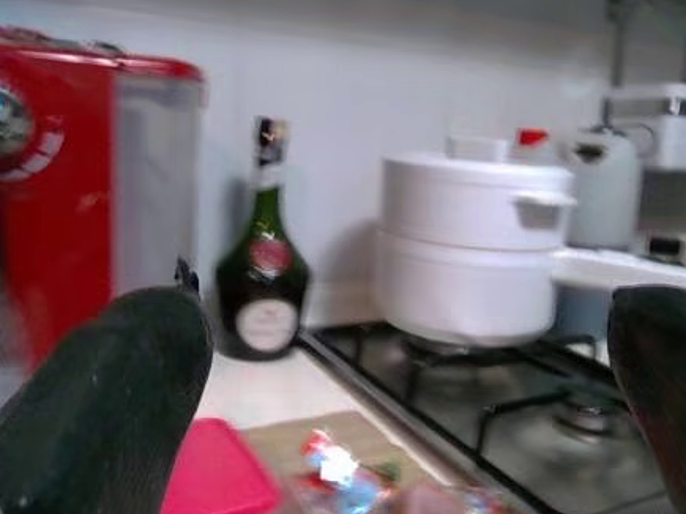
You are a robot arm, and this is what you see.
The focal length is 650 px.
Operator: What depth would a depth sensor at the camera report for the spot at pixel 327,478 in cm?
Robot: 34.0
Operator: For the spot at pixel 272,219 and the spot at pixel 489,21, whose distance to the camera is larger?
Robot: spot at pixel 489,21
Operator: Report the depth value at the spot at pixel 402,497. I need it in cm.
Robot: 34.1
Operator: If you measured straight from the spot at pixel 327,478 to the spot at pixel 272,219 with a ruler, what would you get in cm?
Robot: 33.1
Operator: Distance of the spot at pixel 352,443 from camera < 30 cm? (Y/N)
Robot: N.
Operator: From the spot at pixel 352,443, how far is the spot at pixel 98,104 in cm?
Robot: 30.4
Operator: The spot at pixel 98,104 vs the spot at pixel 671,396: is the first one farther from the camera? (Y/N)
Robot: Y.
